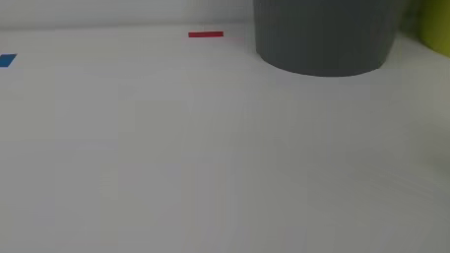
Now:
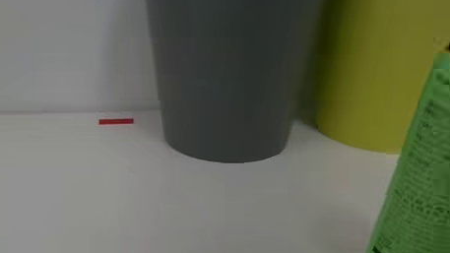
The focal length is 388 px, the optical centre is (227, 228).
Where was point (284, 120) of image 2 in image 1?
[388, 29]
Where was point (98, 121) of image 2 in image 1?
[188, 34]
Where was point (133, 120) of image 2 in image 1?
[223, 33]
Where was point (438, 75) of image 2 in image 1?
out of view
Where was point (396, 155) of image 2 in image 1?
out of view
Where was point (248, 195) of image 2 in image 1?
[344, 109]
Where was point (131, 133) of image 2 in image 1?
[221, 46]
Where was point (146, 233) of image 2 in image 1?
[241, 141]
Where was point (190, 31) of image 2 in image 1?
out of view
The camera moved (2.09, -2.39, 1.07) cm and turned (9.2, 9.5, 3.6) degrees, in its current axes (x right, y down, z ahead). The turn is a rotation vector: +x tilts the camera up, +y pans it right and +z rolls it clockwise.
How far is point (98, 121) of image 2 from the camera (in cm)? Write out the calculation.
Match in image 1: (188, 34)
Lens distortion: small
With the camera's turn undone = (188, 34) rotated by (-9.2, -9.5, -3.6) degrees = (116, 107)
Shift in x = 116 − 98 = 18 px
Pixels from centre = 116 − 227 = -111 px
Depth = (focal length × move right − pixels from centre × move ahead) / shift = (388 × 2.09 − (-111) × 1.07) / 18 = (810.92 − (-118.77)) / 18 = 929.69 / 18 = 51.6 cm
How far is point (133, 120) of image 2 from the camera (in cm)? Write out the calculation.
Match in image 1: (223, 33)
Lens distortion: small
With the camera's turn undone = (223, 33) rotated by (-9.2, -9.5, -3.6) degrees = (150, 106)
Shift in x = 150 − 133 = 17 px
Pixels from centre = 150 − 227 = -77 px
Depth = (focal length × move right − pixels from centre × move ahead) / shift = (388 × 2.09 − (-77) × 1.07) / 17 = (810.92 − (-82.39)) / 17 = 893.31 / 17 = 52.5 cm
